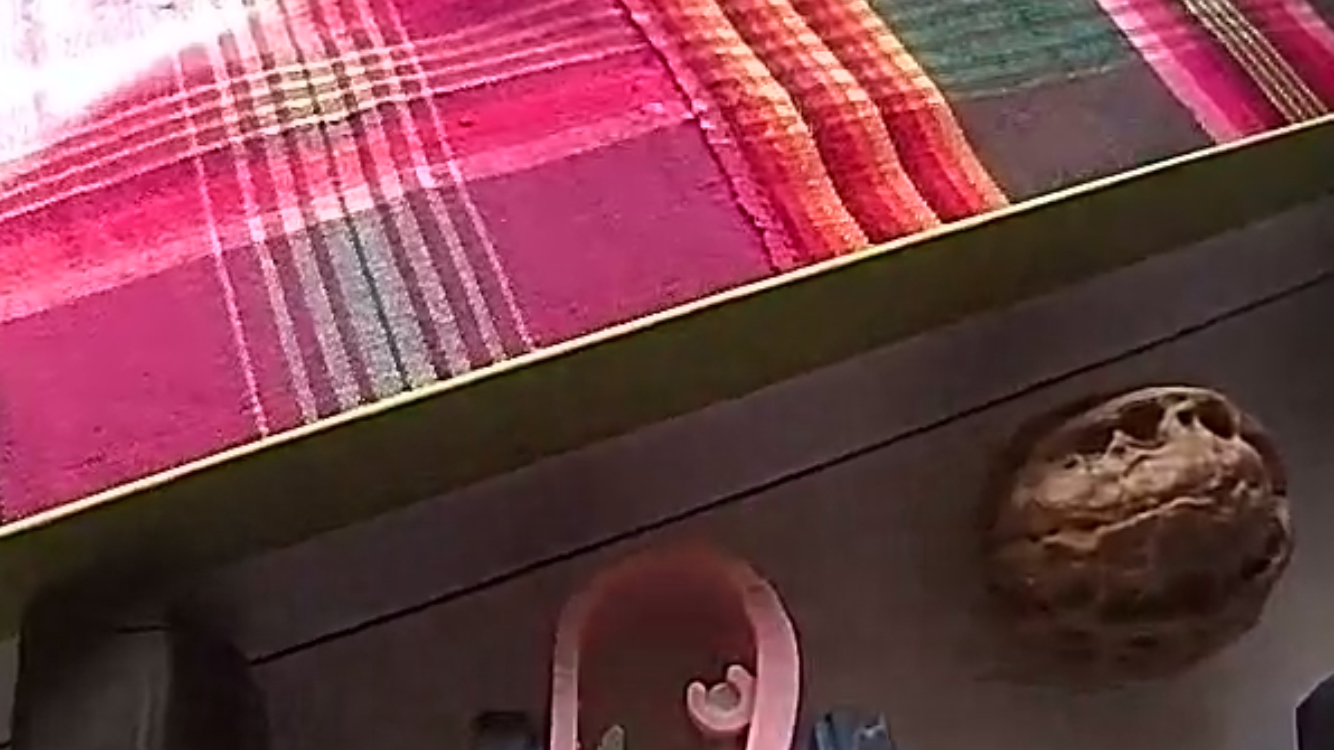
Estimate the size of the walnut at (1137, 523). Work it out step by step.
Physical span ≈ 2.7 cm
Edges: (1137, 390), (1137, 675)
Span in pixels = 675 − 390 = 285 px
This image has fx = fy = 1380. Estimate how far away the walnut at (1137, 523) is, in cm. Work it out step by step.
Distance from the camera = focal length × physical span / span in pixels = 1380 × 2.7 / 285 = 13.1 cm
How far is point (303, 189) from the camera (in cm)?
17.0
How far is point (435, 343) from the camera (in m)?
0.158
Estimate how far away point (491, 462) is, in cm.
12.3
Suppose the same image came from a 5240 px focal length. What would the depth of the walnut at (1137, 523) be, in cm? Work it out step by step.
Distance from the camera = focal length × physical span / span in pixels = 5240 × 2.7 / 285 = 49.6 cm
